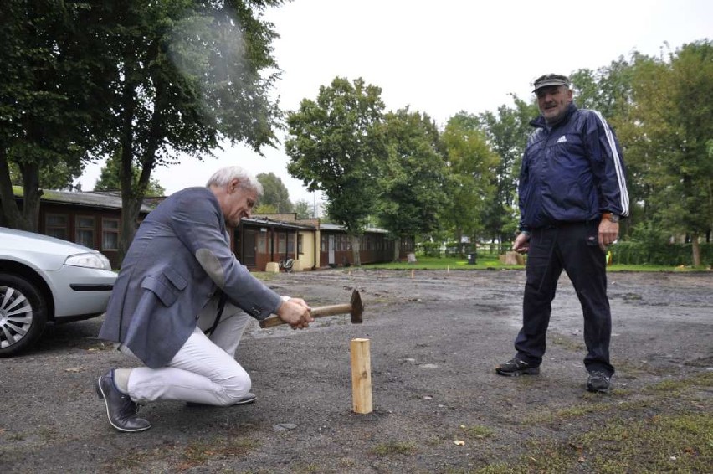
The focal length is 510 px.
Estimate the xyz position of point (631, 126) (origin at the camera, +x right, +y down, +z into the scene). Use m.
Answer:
(19.73, -7.90, 36.88)

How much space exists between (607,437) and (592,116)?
2.35 m

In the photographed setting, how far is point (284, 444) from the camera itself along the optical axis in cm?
268

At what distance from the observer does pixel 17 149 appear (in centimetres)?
1556

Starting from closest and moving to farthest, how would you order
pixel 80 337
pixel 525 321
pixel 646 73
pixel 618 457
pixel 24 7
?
pixel 618 457, pixel 525 321, pixel 80 337, pixel 24 7, pixel 646 73

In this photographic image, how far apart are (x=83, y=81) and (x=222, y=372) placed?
17.3m

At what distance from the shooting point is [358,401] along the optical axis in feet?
10.3

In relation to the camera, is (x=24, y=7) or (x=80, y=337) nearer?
(x=80, y=337)

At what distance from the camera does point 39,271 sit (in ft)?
16.4

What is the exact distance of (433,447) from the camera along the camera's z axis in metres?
2.63

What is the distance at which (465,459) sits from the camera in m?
2.48

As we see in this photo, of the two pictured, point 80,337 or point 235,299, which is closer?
point 235,299

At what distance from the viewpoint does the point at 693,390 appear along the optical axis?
12.0 feet

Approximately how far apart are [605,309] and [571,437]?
4.46 feet

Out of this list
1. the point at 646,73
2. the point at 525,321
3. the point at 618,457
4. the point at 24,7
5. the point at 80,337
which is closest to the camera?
the point at 618,457

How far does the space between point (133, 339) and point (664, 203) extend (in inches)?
1513

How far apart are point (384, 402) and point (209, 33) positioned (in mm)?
19007

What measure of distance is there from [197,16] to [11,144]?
25.2 feet

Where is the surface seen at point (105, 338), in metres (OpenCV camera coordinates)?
(-1.37, 0.55, 2.79)

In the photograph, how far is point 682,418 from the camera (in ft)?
9.84

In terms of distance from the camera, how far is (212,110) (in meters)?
20.1

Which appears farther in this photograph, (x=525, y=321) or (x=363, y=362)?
(x=525, y=321)

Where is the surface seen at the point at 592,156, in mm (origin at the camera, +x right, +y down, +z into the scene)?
(1751, -598, 3807)
